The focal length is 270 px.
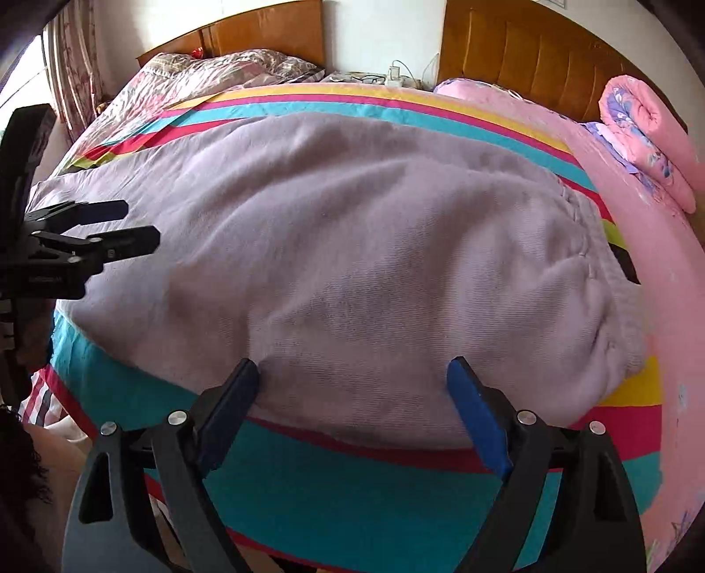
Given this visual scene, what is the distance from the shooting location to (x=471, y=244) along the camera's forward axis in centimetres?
14.7

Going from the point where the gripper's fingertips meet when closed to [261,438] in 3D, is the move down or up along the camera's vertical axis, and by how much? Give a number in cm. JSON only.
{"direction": "down", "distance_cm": 4.1}

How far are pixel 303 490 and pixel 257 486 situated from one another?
26 millimetres

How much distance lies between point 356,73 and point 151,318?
154.9cm

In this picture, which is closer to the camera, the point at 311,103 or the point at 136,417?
the point at 136,417

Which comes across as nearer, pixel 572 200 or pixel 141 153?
pixel 572 200

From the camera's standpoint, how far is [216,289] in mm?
146

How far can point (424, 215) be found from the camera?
0.155 m

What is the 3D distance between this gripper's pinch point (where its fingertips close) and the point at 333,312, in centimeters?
3.0

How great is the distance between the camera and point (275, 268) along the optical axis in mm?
151

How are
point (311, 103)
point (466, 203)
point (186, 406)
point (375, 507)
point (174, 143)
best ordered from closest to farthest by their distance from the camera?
point (375, 507) < point (186, 406) < point (466, 203) < point (174, 143) < point (311, 103)

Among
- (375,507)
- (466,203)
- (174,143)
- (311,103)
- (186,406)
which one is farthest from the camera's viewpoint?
(311,103)

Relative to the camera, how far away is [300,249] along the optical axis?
6.13 inches

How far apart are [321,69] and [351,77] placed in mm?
216

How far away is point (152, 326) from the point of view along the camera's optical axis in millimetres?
138

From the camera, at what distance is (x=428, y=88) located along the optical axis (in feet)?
3.570

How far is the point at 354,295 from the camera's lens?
0.137m

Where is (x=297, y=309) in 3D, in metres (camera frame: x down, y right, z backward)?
(0.009, -0.029, -0.137)

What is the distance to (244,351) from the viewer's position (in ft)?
0.433

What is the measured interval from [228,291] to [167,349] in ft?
0.180

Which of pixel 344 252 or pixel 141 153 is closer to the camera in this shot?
pixel 344 252

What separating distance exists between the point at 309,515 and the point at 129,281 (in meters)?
0.194

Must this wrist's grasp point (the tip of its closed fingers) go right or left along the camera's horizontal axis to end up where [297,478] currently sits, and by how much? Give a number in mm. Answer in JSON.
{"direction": "left", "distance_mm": 30}

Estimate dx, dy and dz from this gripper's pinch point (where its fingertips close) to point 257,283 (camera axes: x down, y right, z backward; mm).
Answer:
(-42, -56, -18)

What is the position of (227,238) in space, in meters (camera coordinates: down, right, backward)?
(-0.036, -0.085, -0.165)

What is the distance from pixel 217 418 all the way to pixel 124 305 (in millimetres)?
140

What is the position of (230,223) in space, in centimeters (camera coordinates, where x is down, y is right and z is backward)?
(-4.8, -8.6, -17.2)
